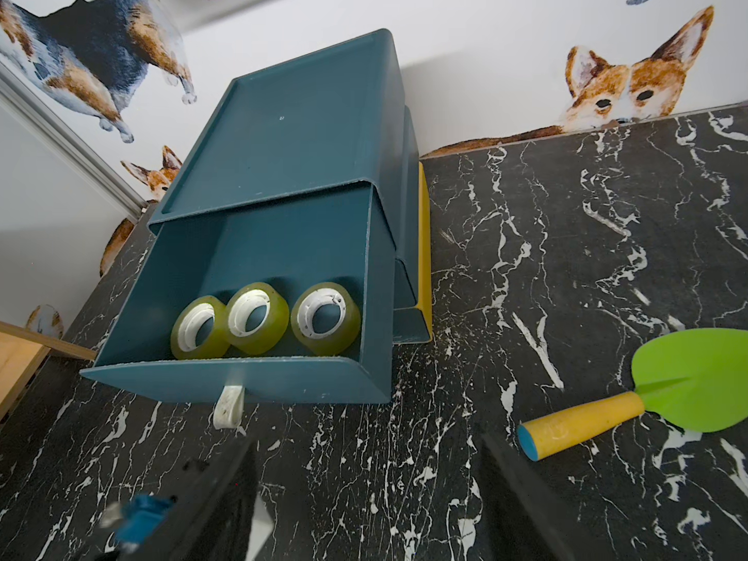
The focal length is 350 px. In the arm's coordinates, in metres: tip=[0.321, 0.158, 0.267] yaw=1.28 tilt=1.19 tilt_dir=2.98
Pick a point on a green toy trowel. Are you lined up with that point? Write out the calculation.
Green toy trowel: at (704, 374)
Where the gripper would land if lowered straight down: (472, 533)
Gap right in the image ~ 0.205 m
Gap up in the image ~ 0.094 m
Image right, in the arm's axes = (cos(yaw), sin(yaw)) = (cos(1.28), sin(1.28)) = (0.287, 0.958)
Image up, in the arm's axes = (-sin(yaw), cos(yaw)) = (-0.958, 0.287)
Move = gap right * image right + gap up * image up = 0.205 * (0.287, 0.958) + 0.094 * (-0.958, 0.287) = (-0.031, 0.223) m
New position = tip + move = (0.321, 0.158) + (-0.031, 0.223) = (0.290, 0.381) m
Distance to move = sqrt((-0.031)**2 + 0.223**2) = 0.225 m
Lined up (within 0.02 m)? 0.225 >= 0.02, so no
